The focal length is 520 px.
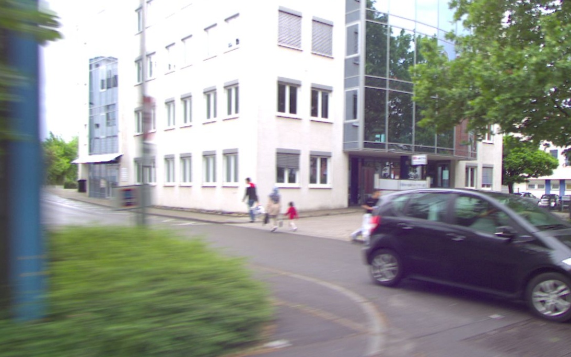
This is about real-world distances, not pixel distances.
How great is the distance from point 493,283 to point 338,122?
68.3 ft

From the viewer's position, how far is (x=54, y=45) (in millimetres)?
3704

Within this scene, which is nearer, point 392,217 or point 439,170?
point 392,217

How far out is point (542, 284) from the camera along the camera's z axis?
20.7 feet

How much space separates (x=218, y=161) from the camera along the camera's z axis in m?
26.7

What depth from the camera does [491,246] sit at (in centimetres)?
679

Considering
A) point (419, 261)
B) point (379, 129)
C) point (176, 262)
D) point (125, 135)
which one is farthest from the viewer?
point (125, 135)

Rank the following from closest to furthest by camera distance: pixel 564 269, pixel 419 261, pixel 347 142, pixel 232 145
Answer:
1. pixel 564 269
2. pixel 419 261
3. pixel 232 145
4. pixel 347 142

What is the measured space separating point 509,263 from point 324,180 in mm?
22118

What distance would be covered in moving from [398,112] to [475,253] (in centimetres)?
3885

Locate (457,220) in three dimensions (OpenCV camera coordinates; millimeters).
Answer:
(3006, 701, 8889)

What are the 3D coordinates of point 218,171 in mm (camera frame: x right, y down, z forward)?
(-3380, -334, 26722)

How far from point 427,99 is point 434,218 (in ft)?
39.5

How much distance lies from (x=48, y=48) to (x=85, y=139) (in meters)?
59.5

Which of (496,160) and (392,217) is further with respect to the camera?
(496,160)

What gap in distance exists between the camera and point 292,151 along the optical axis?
83.3 feet

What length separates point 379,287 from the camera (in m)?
7.90

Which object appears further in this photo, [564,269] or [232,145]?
[232,145]

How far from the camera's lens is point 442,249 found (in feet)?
24.1

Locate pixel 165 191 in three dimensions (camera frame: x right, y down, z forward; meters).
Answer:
(-7.19, 0.76, 31.63)

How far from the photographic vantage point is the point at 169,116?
3219 cm

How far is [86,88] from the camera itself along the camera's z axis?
2362 inches

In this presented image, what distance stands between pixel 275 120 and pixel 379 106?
1202 centimetres
